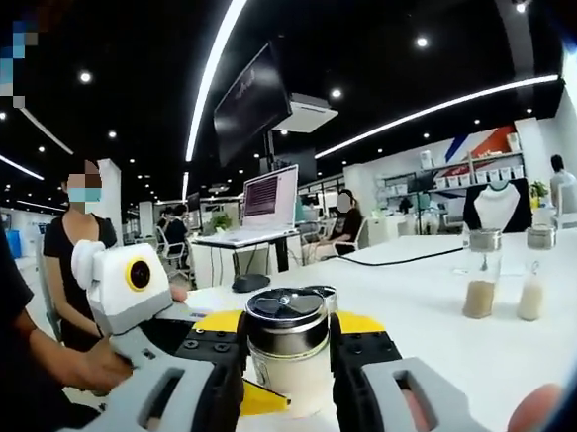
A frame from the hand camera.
Query: The spot at x=312, y=105 and the spot at x=262, y=225: which is further from the camera?
Options: the spot at x=312, y=105 | the spot at x=262, y=225
Result: the spot at x=312, y=105
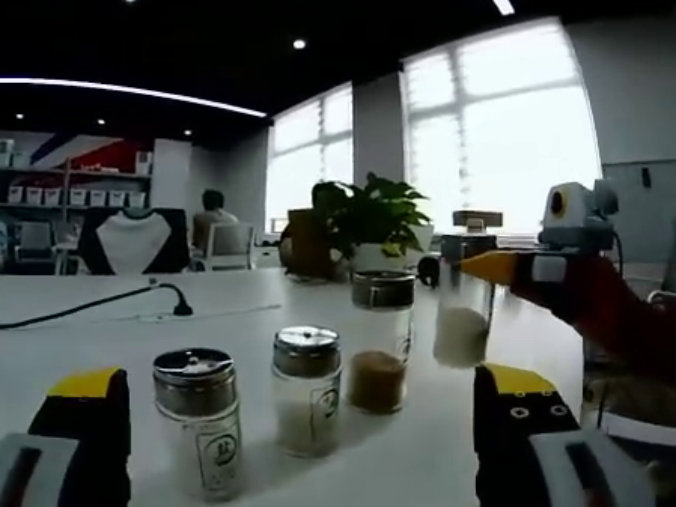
Query: The spot at x=214, y=158 and the spot at x=178, y=215: which is further from the camera?
Options: the spot at x=178, y=215 | the spot at x=214, y=158
Result: the spot at x=214, y=158
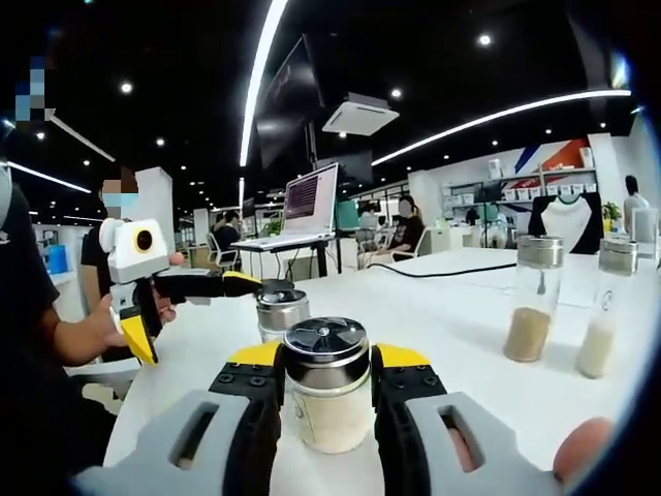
Query: The spot at x=234, y=374 and the spot at x=252, y=209: which is further from the camera?
Options: the spot at x=234, y=374 | the spot at x=252, y=209
Result: the spot at x=252, y=209
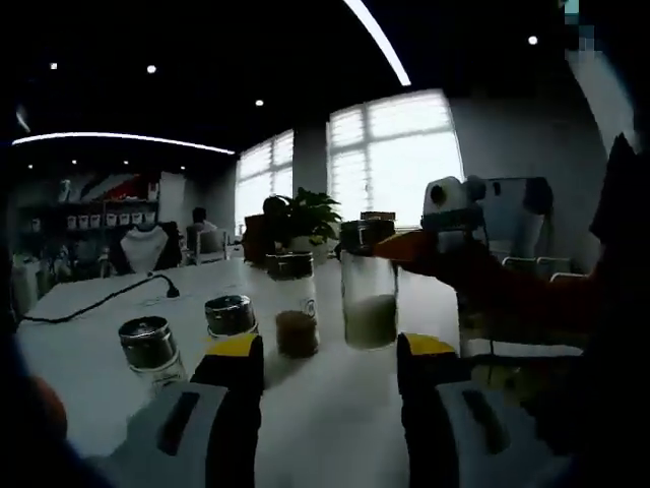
Query: The spot at x=453, y=160 and the spot at x=379, y=151: which is further from the camera?
Options: the spot at x=379, y=151 | the spot at x=453, y=160
Result: the spot at x=379, y=151
